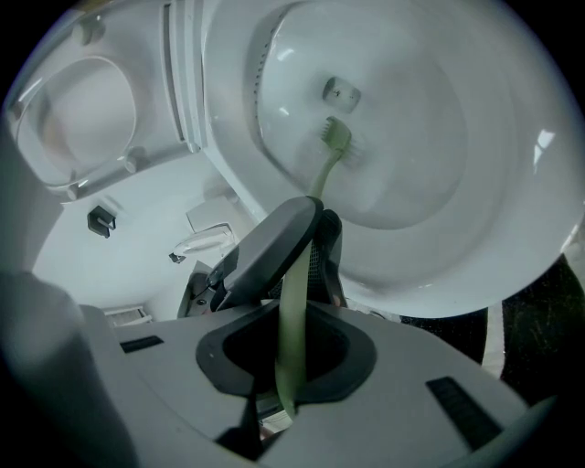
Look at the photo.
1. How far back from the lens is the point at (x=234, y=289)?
roughly 8.6 cm
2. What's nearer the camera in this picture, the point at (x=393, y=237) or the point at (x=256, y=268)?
the point at (x=256, y=268)
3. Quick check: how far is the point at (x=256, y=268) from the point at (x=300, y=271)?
roughly 3.2 cm
